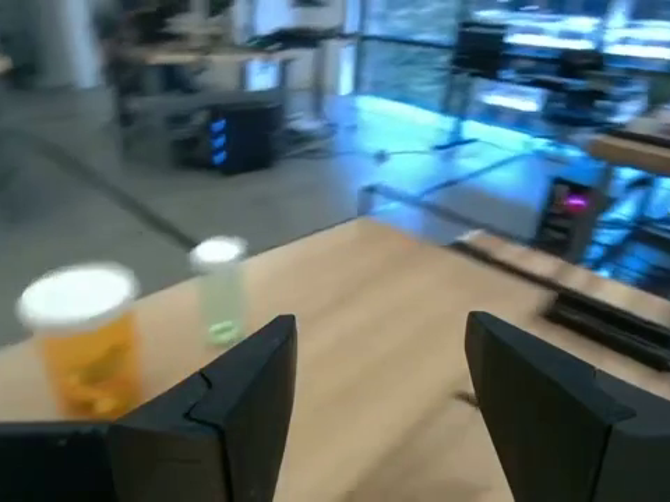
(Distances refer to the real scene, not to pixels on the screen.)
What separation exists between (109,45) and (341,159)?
1923mm

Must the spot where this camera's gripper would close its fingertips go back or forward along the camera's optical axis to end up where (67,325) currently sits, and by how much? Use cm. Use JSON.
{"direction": "forward", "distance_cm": 7.7}

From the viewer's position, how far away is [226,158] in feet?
10.837

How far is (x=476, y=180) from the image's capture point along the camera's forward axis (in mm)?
3555

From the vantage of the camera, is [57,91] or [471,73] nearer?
[471,73]

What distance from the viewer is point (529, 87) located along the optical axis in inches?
152.48

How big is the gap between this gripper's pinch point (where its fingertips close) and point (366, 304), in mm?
218

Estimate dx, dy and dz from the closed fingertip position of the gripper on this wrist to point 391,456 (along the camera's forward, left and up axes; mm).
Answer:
(110, -16, -80)

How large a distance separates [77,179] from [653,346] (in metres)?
3.394

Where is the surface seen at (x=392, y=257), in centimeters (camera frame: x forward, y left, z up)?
(39.4, -5.0, -0.6)

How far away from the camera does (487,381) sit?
9.2cm

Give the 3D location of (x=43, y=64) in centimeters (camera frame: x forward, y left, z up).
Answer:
(456.8, 293.9, 188.2)

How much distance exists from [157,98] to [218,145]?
1.654 ft

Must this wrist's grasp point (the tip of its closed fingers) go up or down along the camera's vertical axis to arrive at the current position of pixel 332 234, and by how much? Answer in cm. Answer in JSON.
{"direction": "up", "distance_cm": 3.5}

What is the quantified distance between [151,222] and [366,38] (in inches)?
132.91

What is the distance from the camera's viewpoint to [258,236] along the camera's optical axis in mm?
2554

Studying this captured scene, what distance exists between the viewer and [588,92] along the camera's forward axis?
359.0cm

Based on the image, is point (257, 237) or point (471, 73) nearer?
point (257, 237)

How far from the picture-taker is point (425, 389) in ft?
0.841

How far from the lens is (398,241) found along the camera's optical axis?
0.423 metres

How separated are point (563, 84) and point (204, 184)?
9.765 ft

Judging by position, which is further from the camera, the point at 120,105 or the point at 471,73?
the point at 471,73

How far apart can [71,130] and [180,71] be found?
1.469 metres

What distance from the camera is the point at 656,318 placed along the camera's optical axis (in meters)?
0.600

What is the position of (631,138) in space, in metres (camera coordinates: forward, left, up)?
(1.655, -1.101, 0.417)

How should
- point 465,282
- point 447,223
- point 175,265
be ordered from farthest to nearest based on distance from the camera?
point 447,223 → point 175,265 → point 465,282

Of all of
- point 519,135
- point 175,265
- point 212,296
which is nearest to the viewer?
point 212,296
